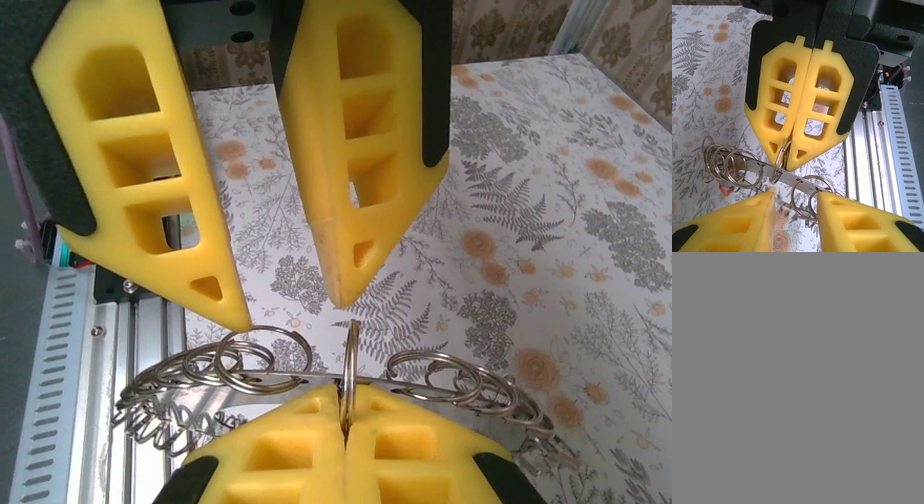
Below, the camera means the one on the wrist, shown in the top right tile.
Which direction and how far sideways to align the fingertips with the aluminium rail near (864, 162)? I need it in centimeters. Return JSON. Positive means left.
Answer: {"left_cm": -13.3}
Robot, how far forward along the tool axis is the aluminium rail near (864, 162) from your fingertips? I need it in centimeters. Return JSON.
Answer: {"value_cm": 24.7}
